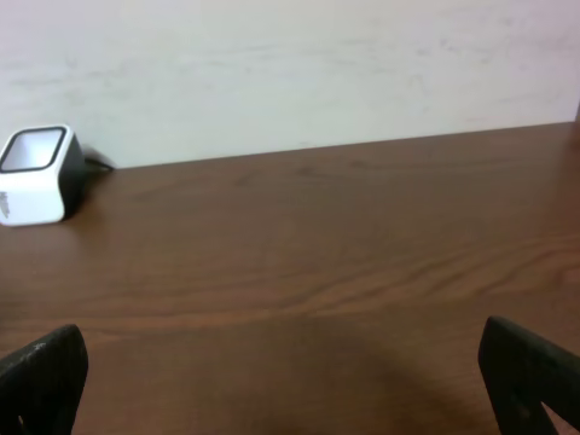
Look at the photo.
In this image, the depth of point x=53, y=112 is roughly 54 centimetres.
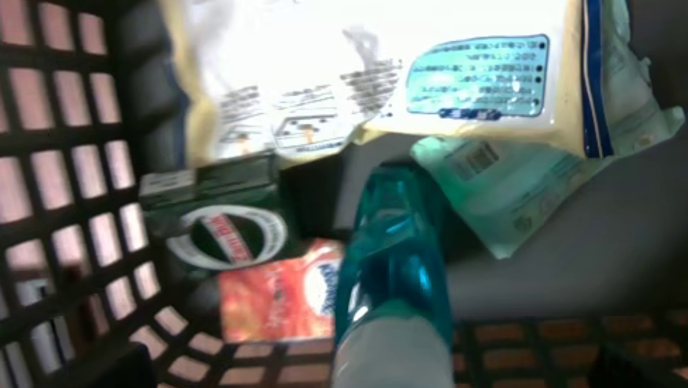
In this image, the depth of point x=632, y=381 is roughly 8 centimetres.
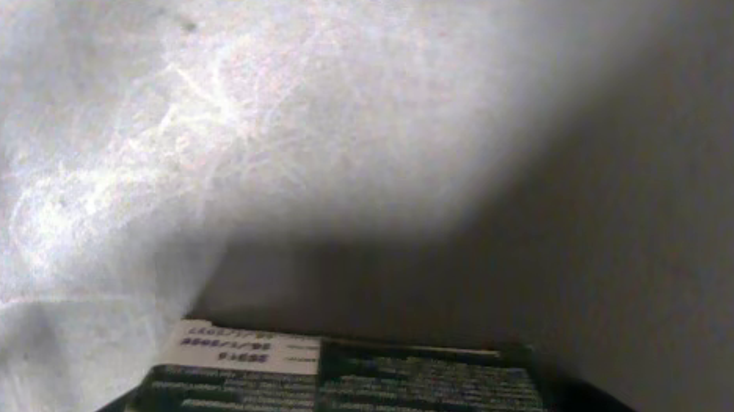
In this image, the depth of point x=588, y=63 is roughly 8 centimetres.
